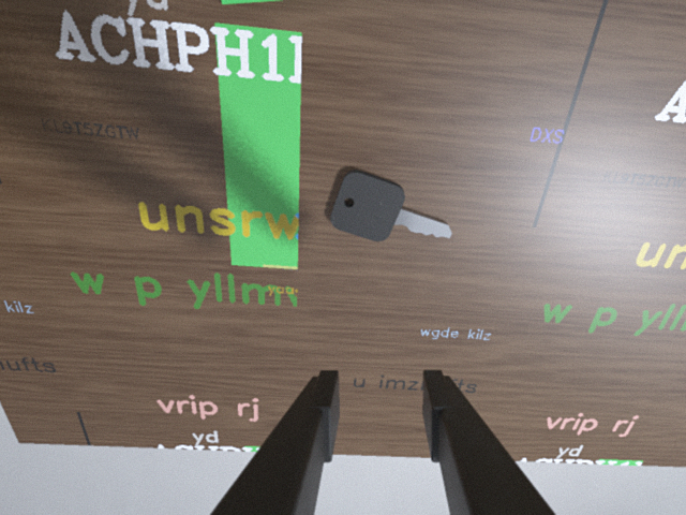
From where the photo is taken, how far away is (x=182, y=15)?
0.14 metres

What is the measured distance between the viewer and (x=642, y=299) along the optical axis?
186 mm

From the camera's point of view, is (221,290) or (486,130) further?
(221,290)

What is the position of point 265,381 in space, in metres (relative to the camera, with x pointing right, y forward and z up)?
(-0.038, 0.216, -0.062)

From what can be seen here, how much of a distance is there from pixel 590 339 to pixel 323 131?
0.16 m

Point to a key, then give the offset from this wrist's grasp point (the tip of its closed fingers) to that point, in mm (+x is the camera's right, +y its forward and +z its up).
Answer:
(378, 209), offset (2, 34, 60)

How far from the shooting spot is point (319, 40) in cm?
13.9

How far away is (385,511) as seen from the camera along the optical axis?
158.0 centimetres

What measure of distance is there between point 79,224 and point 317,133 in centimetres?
10.2

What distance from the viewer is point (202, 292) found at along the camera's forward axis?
190mm

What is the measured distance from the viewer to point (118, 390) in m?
0.22

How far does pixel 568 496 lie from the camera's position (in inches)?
59.92

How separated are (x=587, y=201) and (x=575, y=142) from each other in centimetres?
2.6

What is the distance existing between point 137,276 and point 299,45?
115 millimetres

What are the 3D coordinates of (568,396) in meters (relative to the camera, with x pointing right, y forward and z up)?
(0.119, 0.217, -0.073)

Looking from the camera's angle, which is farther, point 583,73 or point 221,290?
point 221,290

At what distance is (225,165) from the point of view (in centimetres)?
16.2
